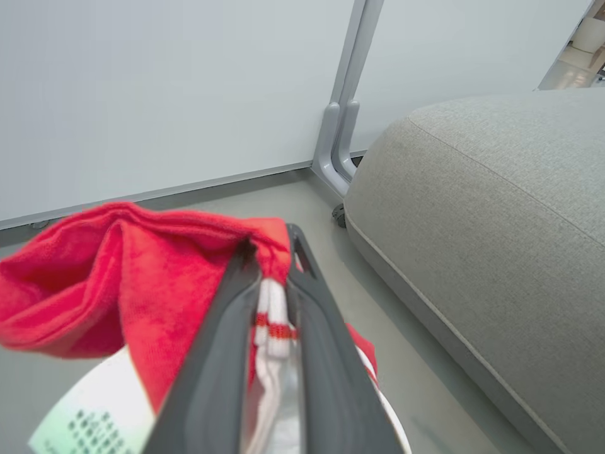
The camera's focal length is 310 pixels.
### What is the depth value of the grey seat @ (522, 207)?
Around 15.7 in

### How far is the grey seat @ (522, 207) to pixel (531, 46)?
Around 37.3 in

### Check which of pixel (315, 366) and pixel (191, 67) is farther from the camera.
Pixel (191, 67)

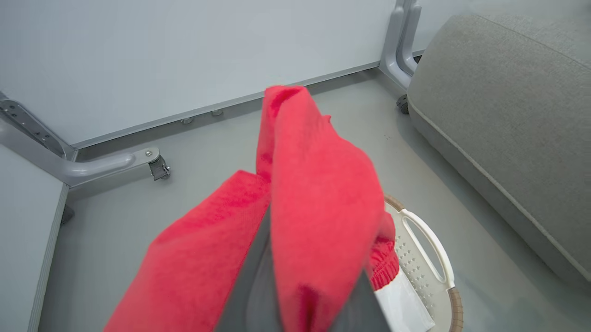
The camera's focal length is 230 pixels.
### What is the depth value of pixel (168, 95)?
Around 22.1 in

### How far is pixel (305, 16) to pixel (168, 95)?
Around 15.4 in

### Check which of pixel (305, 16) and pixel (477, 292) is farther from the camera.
Pixel (305, 16)

